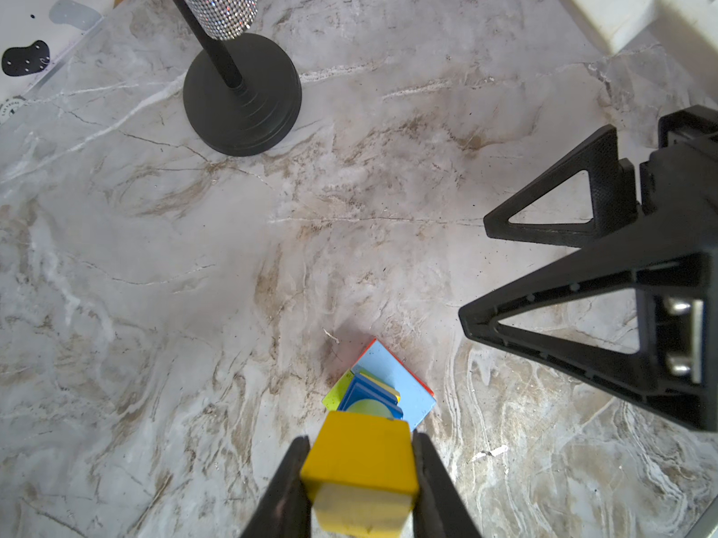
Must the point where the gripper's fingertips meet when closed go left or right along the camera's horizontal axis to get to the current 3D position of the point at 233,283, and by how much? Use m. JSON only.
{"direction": "left", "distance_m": 0.118}

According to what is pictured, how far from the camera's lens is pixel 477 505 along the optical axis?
0.24m

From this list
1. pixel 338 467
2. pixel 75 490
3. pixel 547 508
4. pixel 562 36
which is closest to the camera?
pixel 338 467

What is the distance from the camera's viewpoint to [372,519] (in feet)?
0.27

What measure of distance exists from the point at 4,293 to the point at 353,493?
1.356 ft

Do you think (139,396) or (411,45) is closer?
(139,396)

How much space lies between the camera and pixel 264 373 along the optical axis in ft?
0.89

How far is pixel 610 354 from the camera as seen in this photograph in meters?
0.11

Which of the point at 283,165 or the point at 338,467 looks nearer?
the point at 338,467

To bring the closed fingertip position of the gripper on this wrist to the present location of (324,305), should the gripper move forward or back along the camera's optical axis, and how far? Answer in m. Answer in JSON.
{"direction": "forward", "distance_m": 0.184}

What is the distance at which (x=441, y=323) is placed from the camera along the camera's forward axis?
0.27 m

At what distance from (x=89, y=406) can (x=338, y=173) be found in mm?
306

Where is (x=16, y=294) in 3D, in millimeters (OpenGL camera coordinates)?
(-332, -23, -300)

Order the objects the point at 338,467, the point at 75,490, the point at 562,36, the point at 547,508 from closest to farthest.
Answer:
the point at 338,467 → the point at 547,508 → the point at 75,490 → the point at 562,36

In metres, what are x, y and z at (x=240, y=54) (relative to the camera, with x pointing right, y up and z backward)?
(-0.113, 0.192, -0.302)

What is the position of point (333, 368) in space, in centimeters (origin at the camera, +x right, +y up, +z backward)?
(-2.2, -8.3, -26.7)

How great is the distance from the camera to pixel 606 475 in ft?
0.78

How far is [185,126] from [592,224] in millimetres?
361

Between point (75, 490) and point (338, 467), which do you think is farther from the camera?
point (75, 490)

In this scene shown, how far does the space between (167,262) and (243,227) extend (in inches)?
3.14

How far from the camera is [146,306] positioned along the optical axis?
11.37 inches

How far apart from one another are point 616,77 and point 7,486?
664mm

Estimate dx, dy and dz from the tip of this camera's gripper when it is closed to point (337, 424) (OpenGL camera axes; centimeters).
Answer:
(-0.8, 1.0, -0.1)

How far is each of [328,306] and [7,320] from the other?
1.024ft

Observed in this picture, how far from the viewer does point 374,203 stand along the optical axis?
0.945ft

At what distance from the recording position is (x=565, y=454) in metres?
0.24

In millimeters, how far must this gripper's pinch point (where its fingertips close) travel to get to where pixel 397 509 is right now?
18
